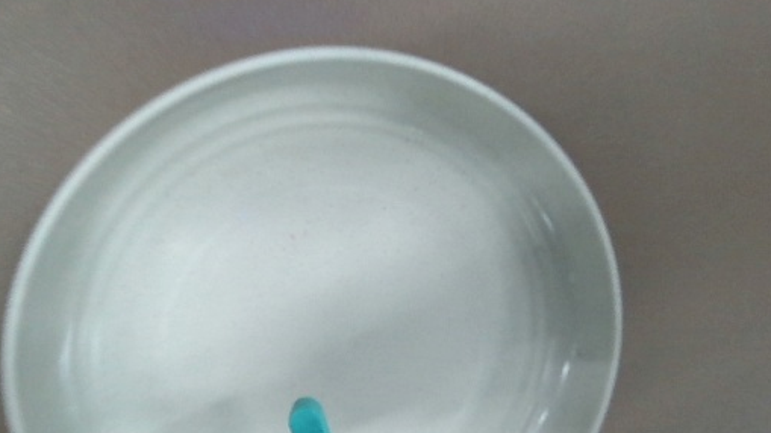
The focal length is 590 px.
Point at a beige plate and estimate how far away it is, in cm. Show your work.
Pixel: (132, 232)
Opposite edges: (11, 304), (618, 307)
Span in pixels = √((618 - 11)² + (307 - 304)²) = 607 px
Real span ≈ 19.2 cm
Depth = focal length × real span / span in pixels = 590 × 19.2 / 607 = 18.7 cm
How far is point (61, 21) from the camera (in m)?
0.171
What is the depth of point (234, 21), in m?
0.180
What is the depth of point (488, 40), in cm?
19.7
